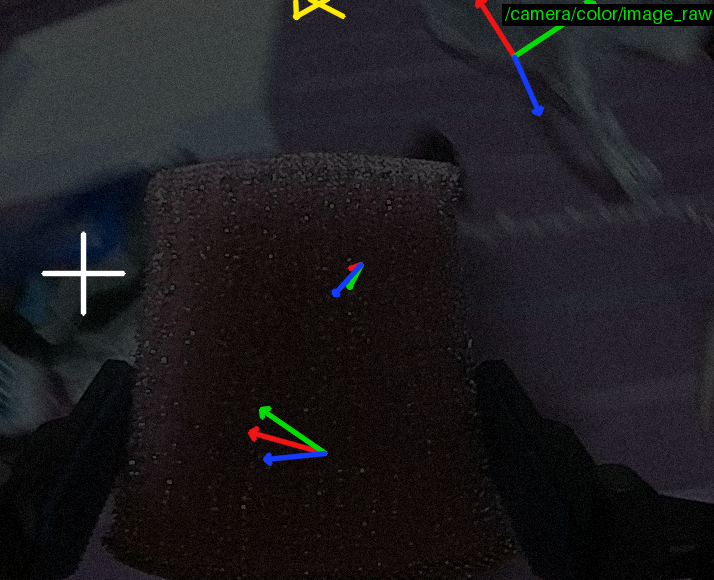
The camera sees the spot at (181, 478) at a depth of 9.6 cm.
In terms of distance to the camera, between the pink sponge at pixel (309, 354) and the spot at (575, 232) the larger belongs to the spot at (575, 232).
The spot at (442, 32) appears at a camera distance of 31.3 cm.
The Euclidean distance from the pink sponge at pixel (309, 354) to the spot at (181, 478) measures 3.6 cm.
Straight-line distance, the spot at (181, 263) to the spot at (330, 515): 6.3 cm.
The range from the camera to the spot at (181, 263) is 11.6 cm.
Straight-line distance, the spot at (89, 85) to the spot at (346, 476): 40.7 cm.
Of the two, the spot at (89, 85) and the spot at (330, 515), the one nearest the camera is the spot at (330, 515).
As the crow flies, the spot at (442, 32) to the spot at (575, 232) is 16.6 cm.
